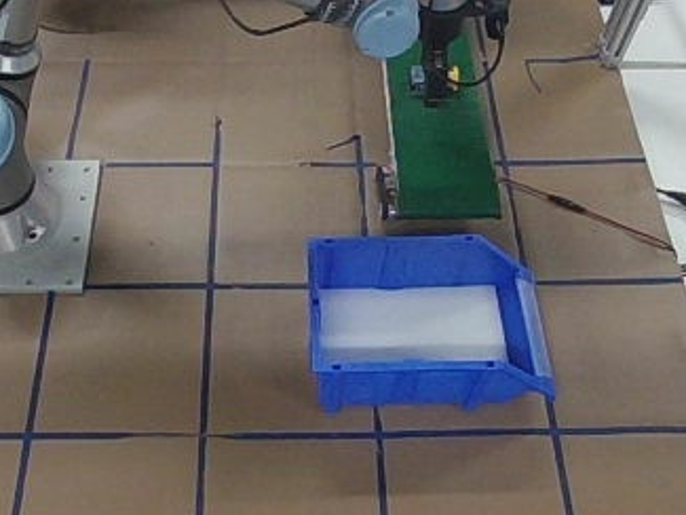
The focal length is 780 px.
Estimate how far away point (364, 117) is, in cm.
134.8
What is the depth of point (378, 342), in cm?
109.3
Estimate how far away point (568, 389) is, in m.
1.085
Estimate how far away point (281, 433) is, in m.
1.063
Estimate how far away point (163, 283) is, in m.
1.186
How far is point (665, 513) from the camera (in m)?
1.002
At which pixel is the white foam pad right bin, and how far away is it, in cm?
(359, 323), 111.4 cm
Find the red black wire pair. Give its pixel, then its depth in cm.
(570, 207), 124.6 cm
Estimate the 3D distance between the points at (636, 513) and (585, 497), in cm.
6.4
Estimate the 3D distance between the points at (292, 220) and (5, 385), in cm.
49.9
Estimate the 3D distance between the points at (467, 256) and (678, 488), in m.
0.409
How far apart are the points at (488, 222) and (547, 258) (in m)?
0.106
